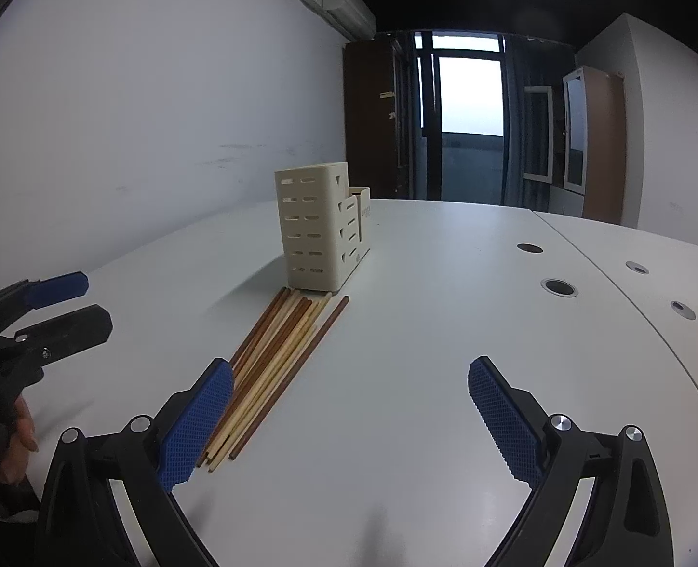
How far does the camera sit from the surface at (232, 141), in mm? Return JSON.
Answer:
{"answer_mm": 1077}
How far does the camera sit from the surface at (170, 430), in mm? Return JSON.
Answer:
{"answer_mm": 62}
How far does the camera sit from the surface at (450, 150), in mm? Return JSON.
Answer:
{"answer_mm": 2830}
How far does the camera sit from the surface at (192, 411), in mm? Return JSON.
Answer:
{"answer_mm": 73}
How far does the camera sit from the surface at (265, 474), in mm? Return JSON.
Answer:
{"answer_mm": 142}
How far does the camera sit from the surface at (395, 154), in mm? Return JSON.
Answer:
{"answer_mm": 2102}
